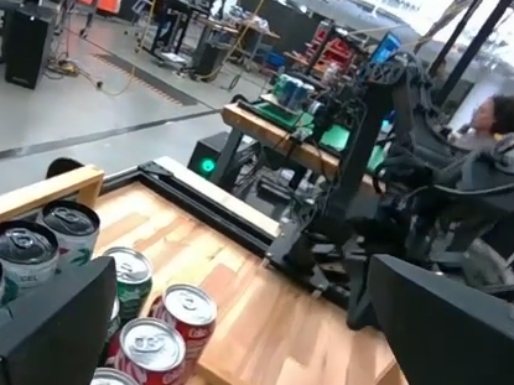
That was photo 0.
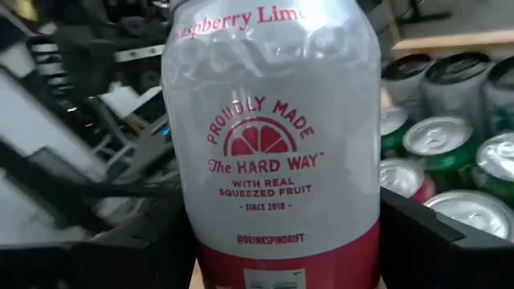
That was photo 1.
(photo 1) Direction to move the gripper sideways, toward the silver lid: right.
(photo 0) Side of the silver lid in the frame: left.
